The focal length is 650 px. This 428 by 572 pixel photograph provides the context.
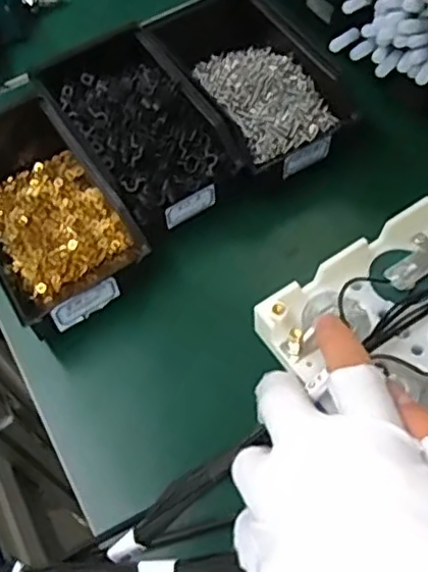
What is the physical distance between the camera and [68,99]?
535 mm

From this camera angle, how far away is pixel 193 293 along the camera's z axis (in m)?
0.502

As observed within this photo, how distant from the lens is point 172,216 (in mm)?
495

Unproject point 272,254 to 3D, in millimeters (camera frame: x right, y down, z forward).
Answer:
(47, -25, 522)

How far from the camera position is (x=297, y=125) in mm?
516

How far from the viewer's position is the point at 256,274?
516mm

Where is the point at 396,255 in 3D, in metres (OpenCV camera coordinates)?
(0.093, -0.016, 0.336)

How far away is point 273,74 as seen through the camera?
0.540m

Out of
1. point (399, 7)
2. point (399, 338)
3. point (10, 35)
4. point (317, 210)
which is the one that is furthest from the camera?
point (10, 35)

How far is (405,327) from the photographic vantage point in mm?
313

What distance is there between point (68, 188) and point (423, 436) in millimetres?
368

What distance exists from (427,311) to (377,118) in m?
0.286

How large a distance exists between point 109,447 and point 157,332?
0.087 meters

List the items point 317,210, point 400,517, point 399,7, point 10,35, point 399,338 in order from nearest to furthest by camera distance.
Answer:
point 400,517 < point 399,338 < point 399,7 < point 317,210 < point 10,35

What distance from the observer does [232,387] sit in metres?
0.485

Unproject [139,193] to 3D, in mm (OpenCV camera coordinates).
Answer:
(-57, -70, 489)

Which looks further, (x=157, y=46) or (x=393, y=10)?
(x=157, y=46)

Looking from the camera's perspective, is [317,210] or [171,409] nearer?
[171,409]

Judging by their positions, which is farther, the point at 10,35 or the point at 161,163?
the point at 10,35

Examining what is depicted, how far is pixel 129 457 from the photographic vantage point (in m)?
0.458

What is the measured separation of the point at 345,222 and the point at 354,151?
0.195 ft

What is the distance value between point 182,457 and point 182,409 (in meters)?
0.033

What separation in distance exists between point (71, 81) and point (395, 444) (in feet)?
1.397
